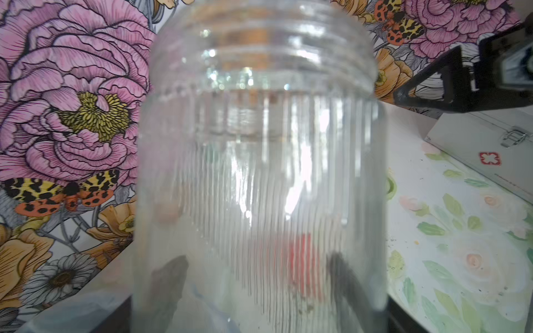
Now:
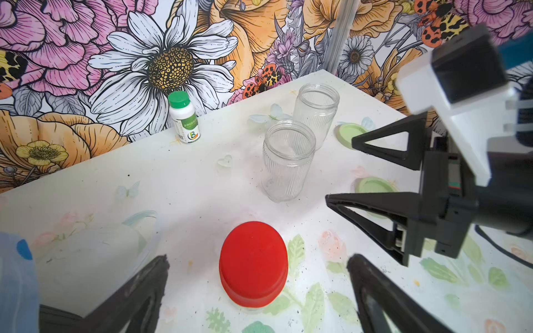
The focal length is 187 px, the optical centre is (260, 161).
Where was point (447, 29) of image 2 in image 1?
[406, 30]
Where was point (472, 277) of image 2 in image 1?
[456, 227]
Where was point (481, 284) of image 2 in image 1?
[462, 230]
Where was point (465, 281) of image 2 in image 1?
[451, 231]
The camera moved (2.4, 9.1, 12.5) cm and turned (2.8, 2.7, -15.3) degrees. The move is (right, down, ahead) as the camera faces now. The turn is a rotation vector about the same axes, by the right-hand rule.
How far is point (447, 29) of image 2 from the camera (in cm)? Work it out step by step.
Same point in image 1: (406, 30)
Lens distortion: small, but non-square pixels can throw off triangulation
Depth by eye ≈ 44.9 cm
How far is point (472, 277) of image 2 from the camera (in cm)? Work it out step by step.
Same point in image 1: (456, 227)
Lens distortion: small, but non-square pixels can throw off triangulation
Depth by eye ≈ 29.2 cm
